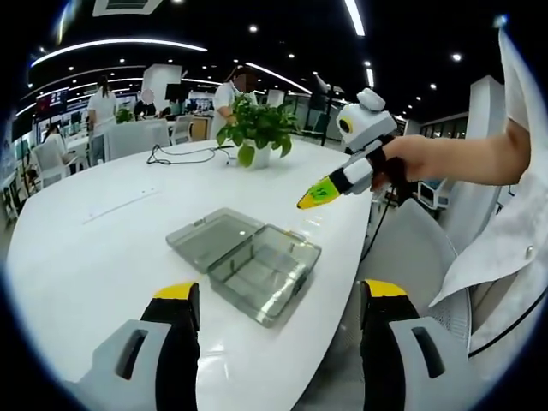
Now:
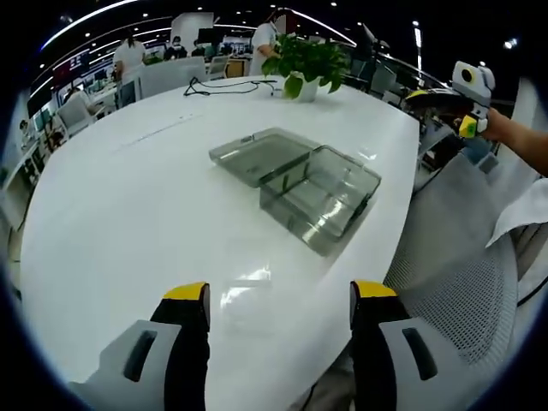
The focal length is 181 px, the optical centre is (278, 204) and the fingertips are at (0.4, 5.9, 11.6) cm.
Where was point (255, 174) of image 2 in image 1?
[204, 261]
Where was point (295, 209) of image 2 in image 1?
[238, 295]
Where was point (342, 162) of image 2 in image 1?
[285, 238]
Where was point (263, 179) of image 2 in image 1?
[210, 267]
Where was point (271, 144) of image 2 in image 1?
[221, 224]
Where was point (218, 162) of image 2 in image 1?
[173, 247]
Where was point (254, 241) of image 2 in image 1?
[208, 319]
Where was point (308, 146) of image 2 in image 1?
[254, 226]
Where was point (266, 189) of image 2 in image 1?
[212, 277]
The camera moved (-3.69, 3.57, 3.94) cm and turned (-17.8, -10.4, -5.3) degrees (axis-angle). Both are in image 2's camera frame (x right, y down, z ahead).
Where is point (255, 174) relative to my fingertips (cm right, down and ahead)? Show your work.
In image 1: (204, 261)
Lens distortion: too large to triangulate
Depth by eye ≈ 24.1 cm
Right of the camera = (x - centre x) * depth / focal length = (255 - 278) * 24.1 / 181 = -3.1 cm
Down from the camera = (y - centre y) * depth / focal length = (174 - 204) * 24.1 / 181 = -4.0 cm
Offset = (right, down, depth) - fingertips = (-3.1, -4.0, 24.1) - (0.4, 5.9, 11.6) = (-3.5, -9.9, 12.5) cm
Would closing now pinch that exact spot? no
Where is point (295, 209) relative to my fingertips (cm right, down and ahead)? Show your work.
In image 1: (238, 295)
Lens distortion: too large to triangulate
Depth by eye ≈ 18.9 cm
Right of the camera = (x - centre x) * depth / focal length = (295 - 278) * 18.9 / 181 = 1.8 cm
Down from the camera = (y - centre y) * depth / focal length = (209 - 204) * 18.9 / 181 = 0.5 cm
Offset = (right, down, depth) - fingertips = (1.8, 0.5, 18.9) - (0.4, 5.9, 11.6) = (1.4, -5.4, 7.3) cm
Would closing now pinch that exact spot? no
